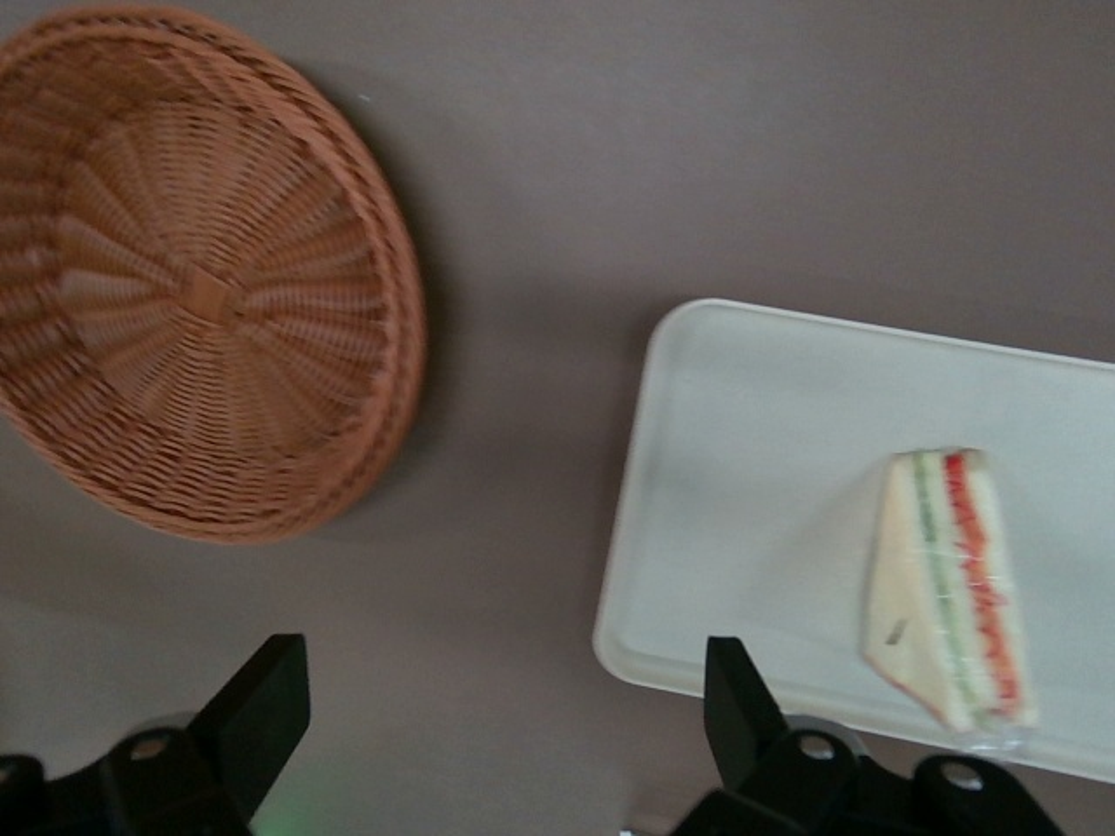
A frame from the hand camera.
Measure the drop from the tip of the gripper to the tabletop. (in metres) 0.257 metres.
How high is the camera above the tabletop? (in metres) 0.390 metres.
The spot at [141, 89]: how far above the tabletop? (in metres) 0.021 metres.
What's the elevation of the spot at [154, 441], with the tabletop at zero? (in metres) 0.018 metres.
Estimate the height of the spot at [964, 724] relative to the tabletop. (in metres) 0.103 metres.
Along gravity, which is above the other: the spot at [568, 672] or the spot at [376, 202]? The spot at [376, 202].
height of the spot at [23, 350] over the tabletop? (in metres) 0.035 metres.
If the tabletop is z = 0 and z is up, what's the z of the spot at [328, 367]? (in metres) 0.015 metres.
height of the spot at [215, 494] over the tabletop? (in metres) 0.033 metres.
